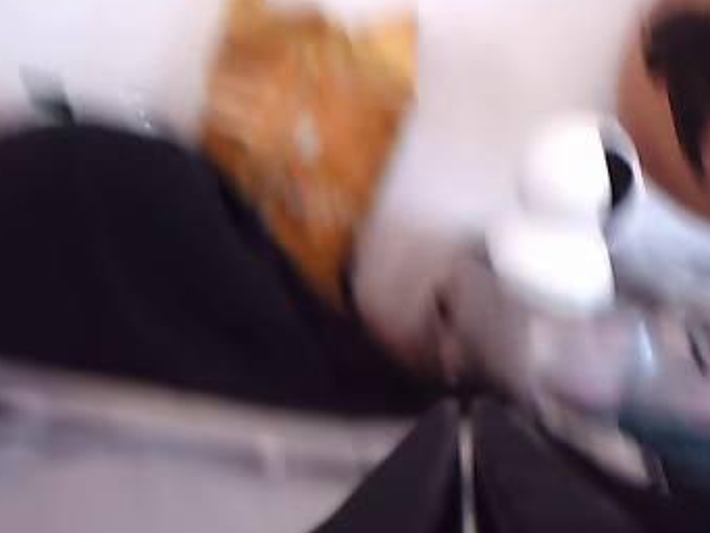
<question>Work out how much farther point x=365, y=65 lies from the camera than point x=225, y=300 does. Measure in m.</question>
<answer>0.10 m</answer>
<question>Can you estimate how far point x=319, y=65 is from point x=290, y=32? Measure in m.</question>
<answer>0.03 m</answer>
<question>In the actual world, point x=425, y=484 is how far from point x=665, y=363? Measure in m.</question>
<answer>0.54 m</answer>
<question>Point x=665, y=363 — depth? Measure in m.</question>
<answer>0.61 m</answer>
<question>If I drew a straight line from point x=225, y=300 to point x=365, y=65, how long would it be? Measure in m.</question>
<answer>0.21 m</answer>
